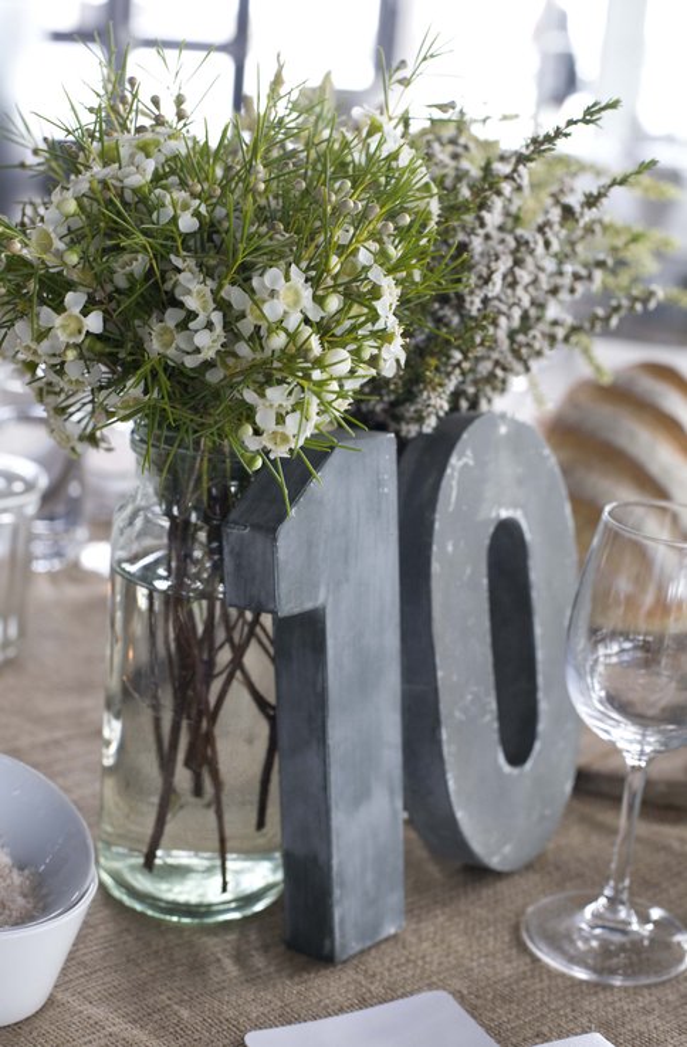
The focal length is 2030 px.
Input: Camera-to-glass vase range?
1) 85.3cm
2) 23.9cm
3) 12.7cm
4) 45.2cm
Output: 1
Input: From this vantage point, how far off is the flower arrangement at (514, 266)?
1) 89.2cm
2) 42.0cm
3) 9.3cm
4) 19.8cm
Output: 1
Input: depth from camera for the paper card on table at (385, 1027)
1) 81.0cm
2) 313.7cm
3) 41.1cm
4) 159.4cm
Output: 1
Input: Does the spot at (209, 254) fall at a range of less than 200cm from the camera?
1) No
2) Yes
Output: 2
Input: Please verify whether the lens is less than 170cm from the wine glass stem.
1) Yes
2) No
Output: 1
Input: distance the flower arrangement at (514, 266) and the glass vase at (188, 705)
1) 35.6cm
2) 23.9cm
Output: 2
